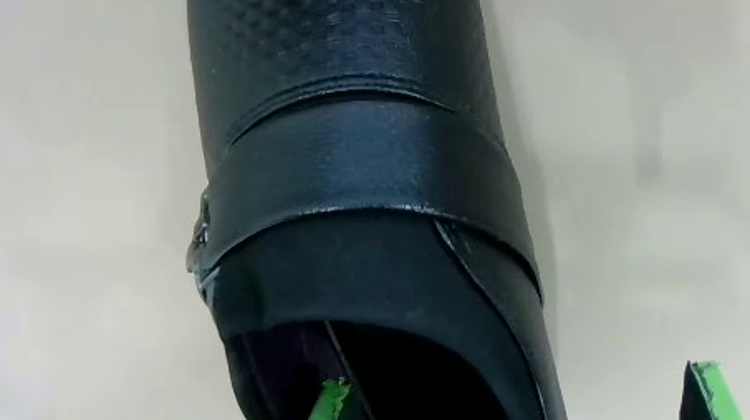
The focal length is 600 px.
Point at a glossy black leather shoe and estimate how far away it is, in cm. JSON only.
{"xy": [365, 212], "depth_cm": 9.6}
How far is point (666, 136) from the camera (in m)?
0.169
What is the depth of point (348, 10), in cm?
11.4
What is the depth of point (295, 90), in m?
0.109
